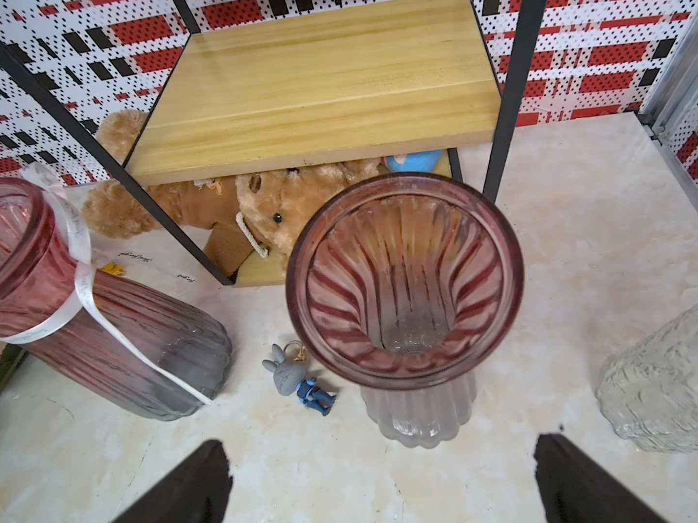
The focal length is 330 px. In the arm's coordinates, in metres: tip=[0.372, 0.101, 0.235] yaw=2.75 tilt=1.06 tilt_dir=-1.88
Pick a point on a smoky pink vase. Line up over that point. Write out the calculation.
Smoky pink vase: pixel (404, 278)
Spot straight below the gripper: (415, 496)
Gap right in the image ≈ 0.005 m, ignoring height (the point only appears left of the landing spot because of the viewpoint)
Gap up in the image ≈ 0.095 m
Image right, in the arm's axes = (cos(yaw), sin(yaw)) = (cos(2.75), sin(2.75)) = (-0.924, 0.382)
Image up, in the arm's axes = (-sin(yaw), cos(yaw)) = (-0.382, -0.924)
Move = gap right × image right + gap up × image up = 0.005 × (-0.924, 0.382) + 0.095 × (-0.382, -0.924) = (-0.041, -0.086) m
Target = tip + move = (0.372, 0.101) + (-0.041, -0.086) = (0.331, 0.015) m
Length of the move = √((-0.041)² + (-0.086)²) = 0.095 m
Already lined up (within 0.02 m)? 0.095 ≥ 0.02, so no
